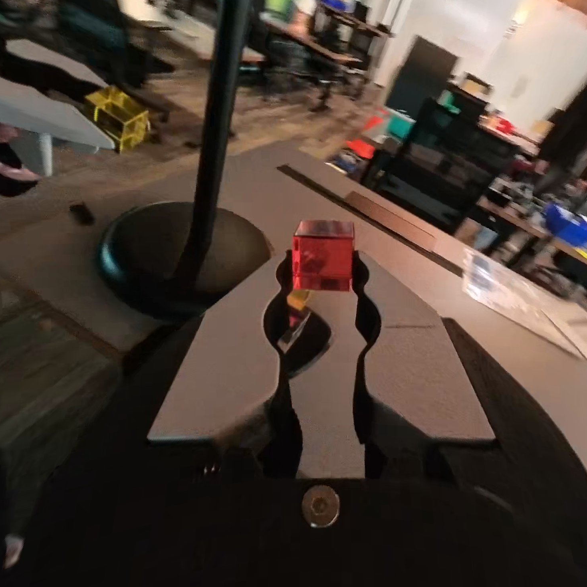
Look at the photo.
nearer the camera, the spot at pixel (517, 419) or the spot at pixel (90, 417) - the spot at pixel (517, 419)
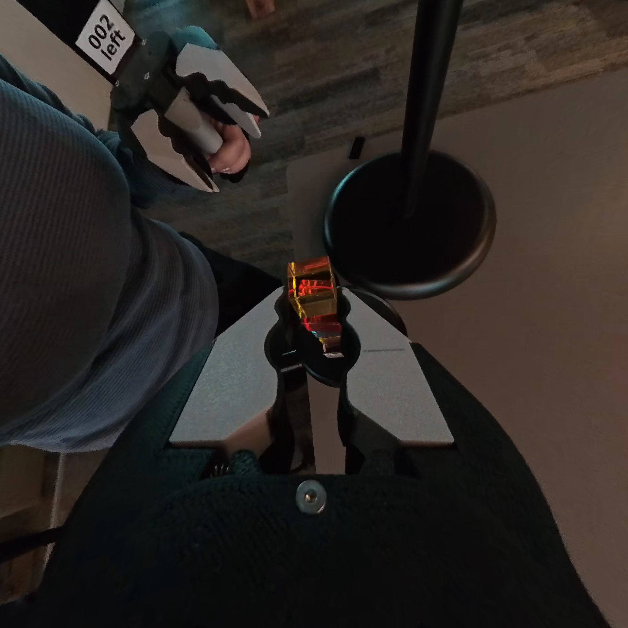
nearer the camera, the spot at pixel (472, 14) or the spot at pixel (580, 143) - the spot at pixel (580, 143)
